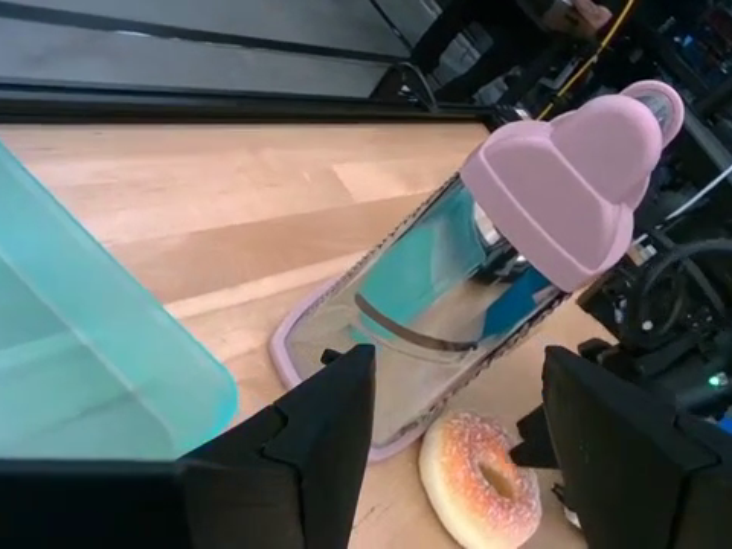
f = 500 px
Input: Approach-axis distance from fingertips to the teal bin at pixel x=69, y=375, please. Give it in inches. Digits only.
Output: 4.6
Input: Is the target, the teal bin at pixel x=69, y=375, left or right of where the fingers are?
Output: left
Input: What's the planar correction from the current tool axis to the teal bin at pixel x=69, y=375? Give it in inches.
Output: left by 7.2 / down by 2.9
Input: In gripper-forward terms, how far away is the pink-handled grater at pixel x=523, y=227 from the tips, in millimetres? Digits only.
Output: 105
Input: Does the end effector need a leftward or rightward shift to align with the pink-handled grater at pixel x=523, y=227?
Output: right
